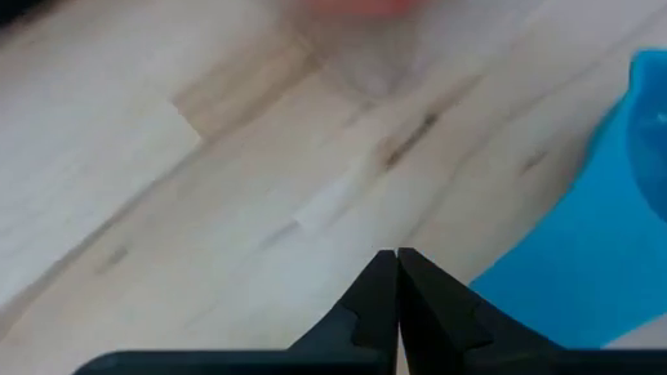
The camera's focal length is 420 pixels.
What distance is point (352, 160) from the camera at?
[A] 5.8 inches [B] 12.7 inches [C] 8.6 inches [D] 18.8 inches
[A] 5.8 inches
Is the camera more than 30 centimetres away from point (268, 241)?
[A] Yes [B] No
[B] No
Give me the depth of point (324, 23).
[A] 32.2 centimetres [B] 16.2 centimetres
[B] 16.2 centimetres
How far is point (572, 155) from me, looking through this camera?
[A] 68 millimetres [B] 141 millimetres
[B] 141 millimetres
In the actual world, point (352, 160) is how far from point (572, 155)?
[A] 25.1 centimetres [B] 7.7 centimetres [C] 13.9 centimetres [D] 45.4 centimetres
[B] 7.7 centimetres
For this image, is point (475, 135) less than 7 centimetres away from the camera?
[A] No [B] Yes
[A] No
